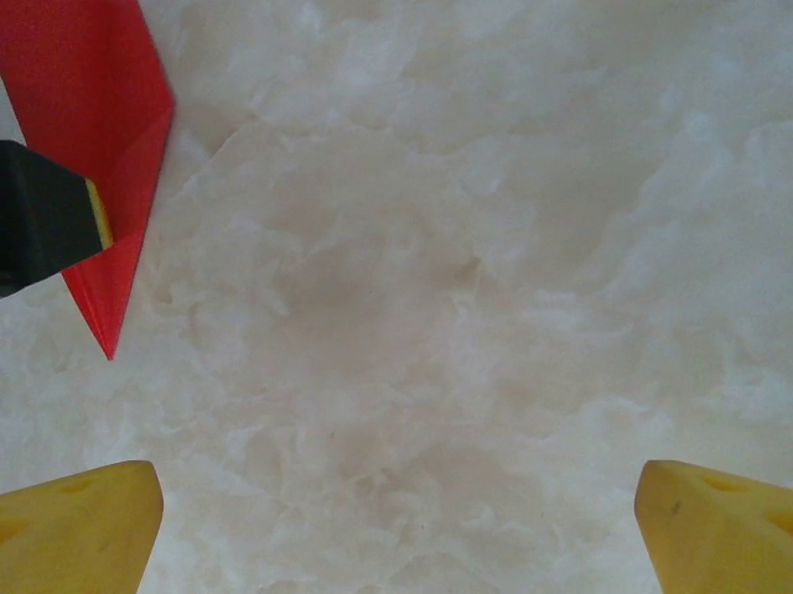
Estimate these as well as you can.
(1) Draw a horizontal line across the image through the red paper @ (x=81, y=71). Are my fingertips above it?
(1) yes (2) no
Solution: 2
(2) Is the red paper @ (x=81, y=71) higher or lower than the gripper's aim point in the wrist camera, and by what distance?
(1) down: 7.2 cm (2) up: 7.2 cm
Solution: 2
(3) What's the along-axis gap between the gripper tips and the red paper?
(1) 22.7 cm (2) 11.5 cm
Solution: 1
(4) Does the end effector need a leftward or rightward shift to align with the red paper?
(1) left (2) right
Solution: 1
